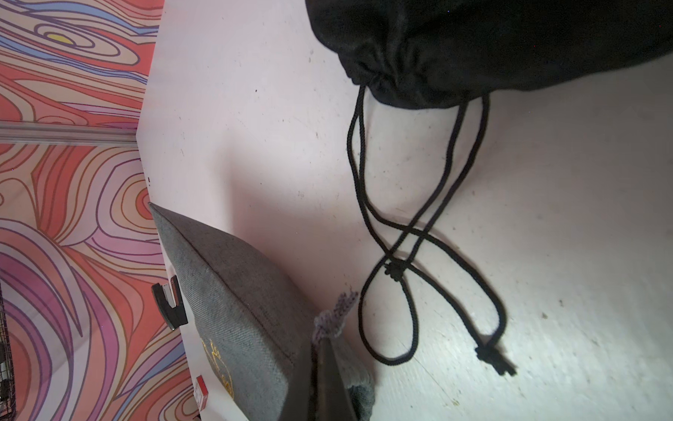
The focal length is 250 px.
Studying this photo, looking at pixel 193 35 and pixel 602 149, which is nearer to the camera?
pixel 602 149

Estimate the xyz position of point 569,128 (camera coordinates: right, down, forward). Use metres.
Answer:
(0.097, -0.032, 0.112)

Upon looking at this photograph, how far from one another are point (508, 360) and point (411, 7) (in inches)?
6.40

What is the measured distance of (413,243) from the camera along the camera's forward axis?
16.3 cm

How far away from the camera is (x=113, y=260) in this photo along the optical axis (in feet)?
1.94

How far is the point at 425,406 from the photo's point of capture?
0.17 meters

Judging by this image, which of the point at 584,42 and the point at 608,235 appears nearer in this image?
the point at 584,42

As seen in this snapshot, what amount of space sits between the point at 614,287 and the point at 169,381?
31.66 inches

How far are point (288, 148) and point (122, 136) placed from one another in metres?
0.72

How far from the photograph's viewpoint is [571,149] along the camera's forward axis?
0.11 meters

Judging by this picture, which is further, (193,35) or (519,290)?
(193,35)

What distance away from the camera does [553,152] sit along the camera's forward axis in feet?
0.38

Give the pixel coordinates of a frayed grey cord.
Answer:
[336,308]

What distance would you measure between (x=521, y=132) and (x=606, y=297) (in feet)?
0.24

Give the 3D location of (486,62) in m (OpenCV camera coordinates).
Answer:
(0.049, -0.046, 0.087)

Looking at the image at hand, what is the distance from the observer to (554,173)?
117 millimetres

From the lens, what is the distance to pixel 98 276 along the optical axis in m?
0.56

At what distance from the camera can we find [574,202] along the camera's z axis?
11.4 centimetres
